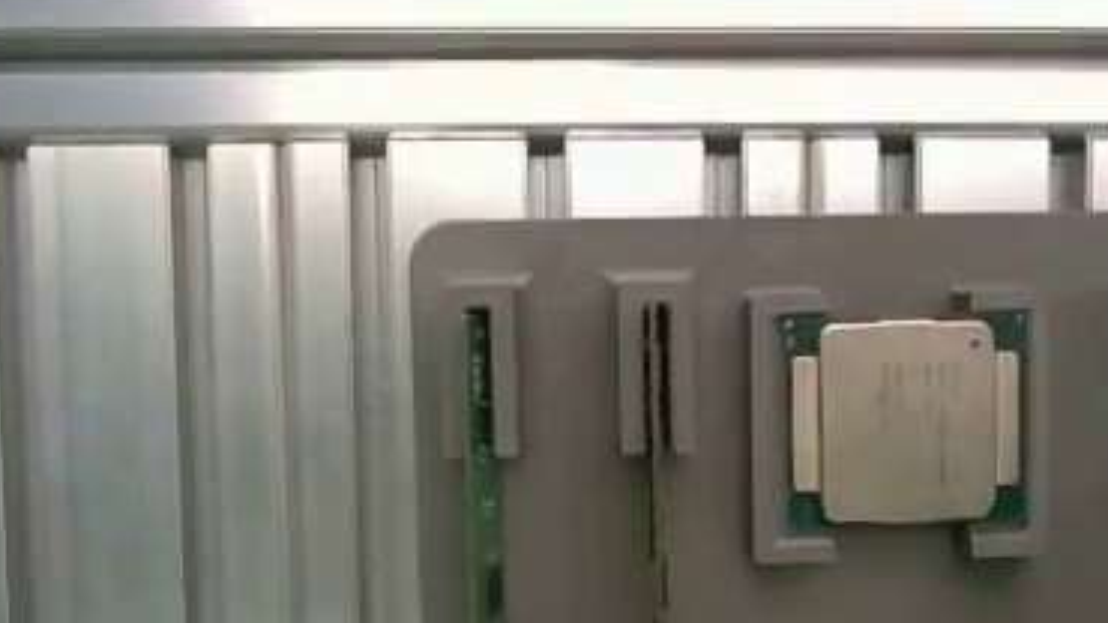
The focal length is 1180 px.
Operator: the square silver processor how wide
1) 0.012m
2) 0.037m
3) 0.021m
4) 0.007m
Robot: 2
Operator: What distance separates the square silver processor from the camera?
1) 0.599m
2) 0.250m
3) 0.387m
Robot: 2
